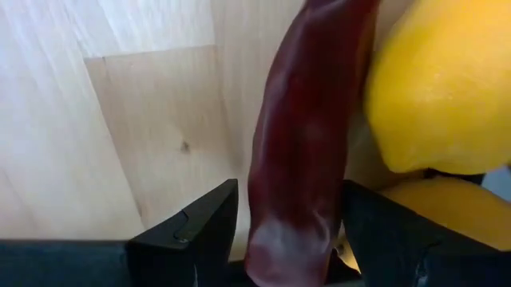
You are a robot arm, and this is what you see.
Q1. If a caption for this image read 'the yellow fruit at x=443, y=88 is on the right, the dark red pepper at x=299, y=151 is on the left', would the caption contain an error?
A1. no

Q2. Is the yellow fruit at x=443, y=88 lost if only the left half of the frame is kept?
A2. yes

